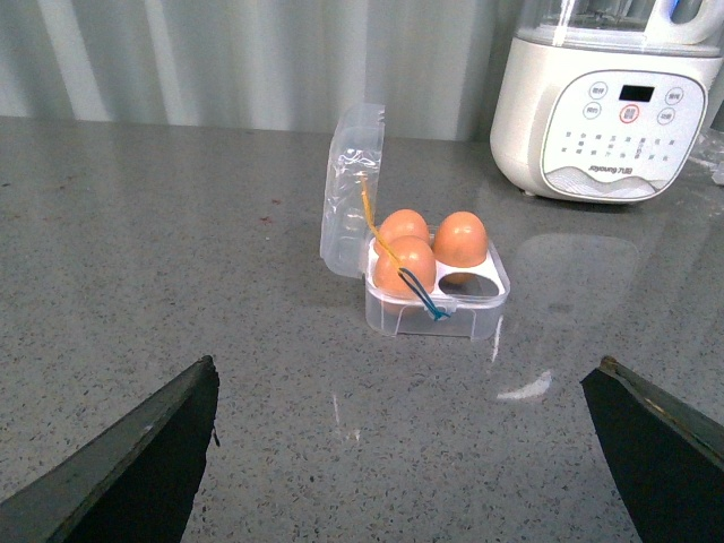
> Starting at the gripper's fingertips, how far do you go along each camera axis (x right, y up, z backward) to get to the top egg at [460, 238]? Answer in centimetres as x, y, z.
(6.2, 5.0, -22.1)
